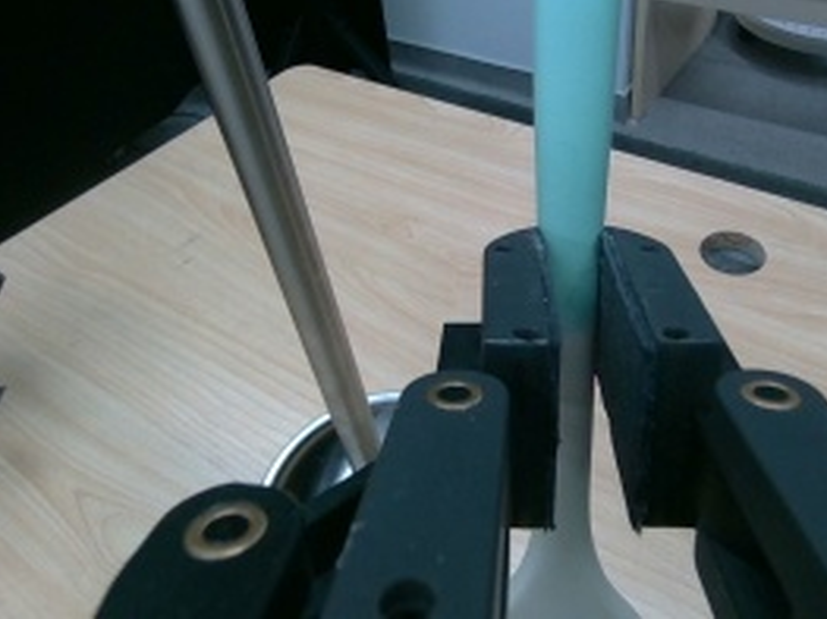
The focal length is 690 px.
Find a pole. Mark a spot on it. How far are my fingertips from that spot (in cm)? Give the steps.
Where the fingertips would meet: pixel (565, 281), depth ≈ 11.2 cm
Pole: pixel (259, 161), depth ≈ 22.7 cm
Ahead = object depth − fingertip depth = 22.7 − 11.2 = 11.5 cm
Right of the fingertips ≈ -9.3 cm
Down from the fingertips ≈ -3.3 cm
Total distance = √(ahead² + right² + down²) = √(11.5² + (-9.3)² + (-3.3)²) = 15.2 cm
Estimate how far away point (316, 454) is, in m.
0.413
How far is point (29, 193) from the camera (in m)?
1.614
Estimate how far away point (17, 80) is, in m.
1.513
